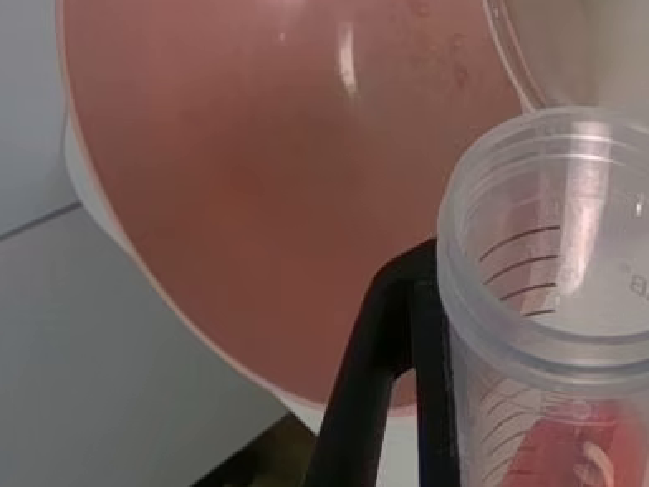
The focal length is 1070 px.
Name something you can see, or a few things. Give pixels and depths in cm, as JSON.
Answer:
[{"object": "red-pigment test tube", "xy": [570, 456], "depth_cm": 10.9}]

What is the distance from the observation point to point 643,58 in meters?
0.271

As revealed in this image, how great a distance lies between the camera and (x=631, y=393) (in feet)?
0.333

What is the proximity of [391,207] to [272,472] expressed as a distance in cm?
158.0

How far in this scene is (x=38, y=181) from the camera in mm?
456

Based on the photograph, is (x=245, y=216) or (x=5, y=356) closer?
(x=245, y=216)

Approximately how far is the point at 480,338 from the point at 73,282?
1.448ft

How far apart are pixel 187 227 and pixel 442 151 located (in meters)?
0.077

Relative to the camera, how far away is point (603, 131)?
11.6cm

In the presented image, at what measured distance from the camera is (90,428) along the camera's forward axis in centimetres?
63.4

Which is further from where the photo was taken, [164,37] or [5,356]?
[5,356]

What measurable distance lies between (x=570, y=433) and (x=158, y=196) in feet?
0.743

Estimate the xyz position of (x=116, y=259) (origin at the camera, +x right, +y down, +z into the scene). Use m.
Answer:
(-0.099, 0.009, 0.543)

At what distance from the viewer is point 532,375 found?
0.103m

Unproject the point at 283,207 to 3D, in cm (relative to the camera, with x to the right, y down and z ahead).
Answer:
(-1.1, -1.0, 33.1)

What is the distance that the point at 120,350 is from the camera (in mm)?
605

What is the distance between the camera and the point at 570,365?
3.98 inches
